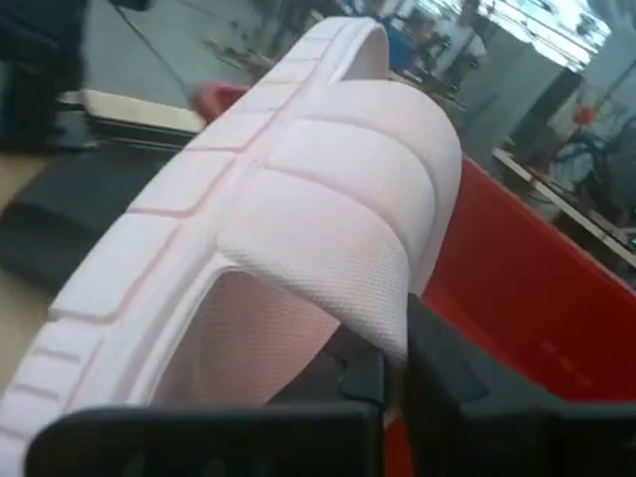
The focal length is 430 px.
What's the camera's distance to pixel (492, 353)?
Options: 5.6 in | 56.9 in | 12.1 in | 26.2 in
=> 26.2 in
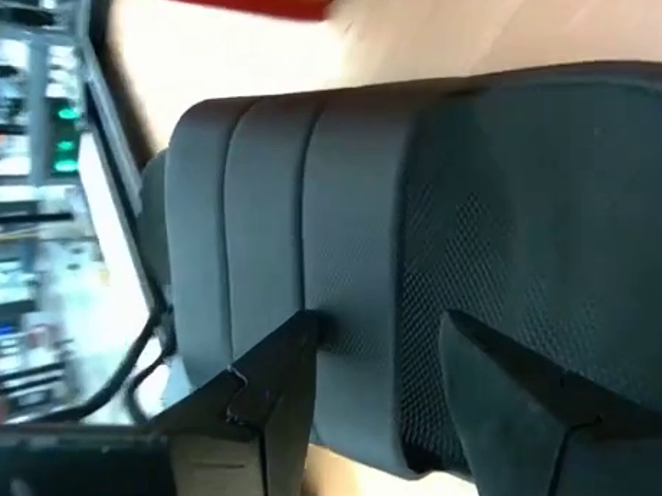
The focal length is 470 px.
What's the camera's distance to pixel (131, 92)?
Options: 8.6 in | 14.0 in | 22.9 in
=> 14.0 in
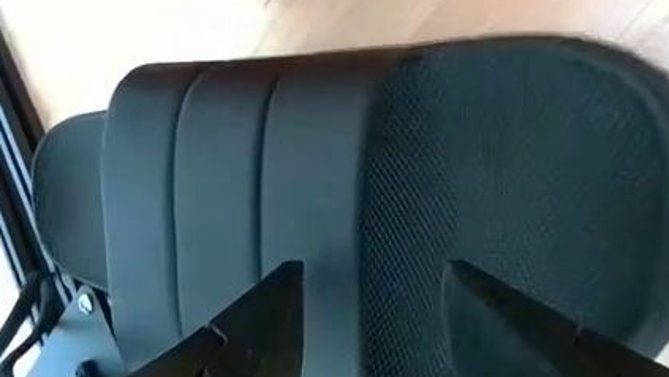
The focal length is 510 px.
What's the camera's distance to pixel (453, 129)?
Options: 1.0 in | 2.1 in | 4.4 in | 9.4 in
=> 4.4 in
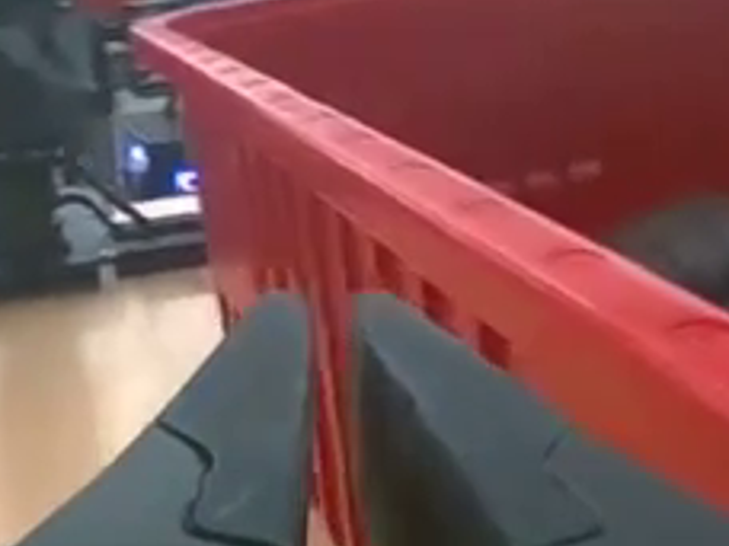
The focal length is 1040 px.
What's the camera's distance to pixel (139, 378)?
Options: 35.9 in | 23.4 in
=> 23.4 in
